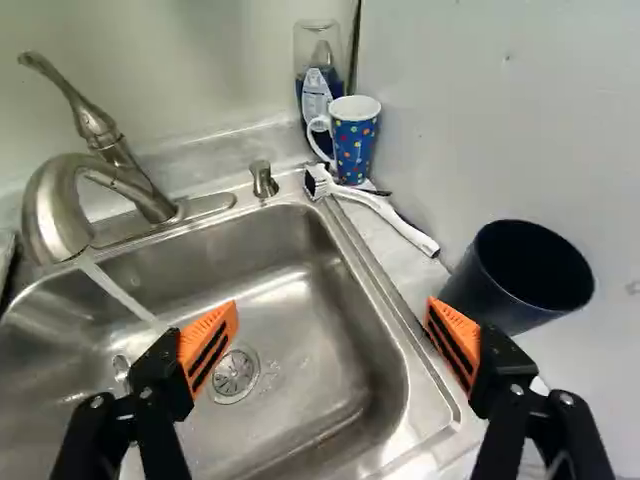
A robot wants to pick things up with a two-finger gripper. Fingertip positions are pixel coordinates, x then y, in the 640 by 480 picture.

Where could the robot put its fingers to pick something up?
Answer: [[248, 183], [278, 176]]

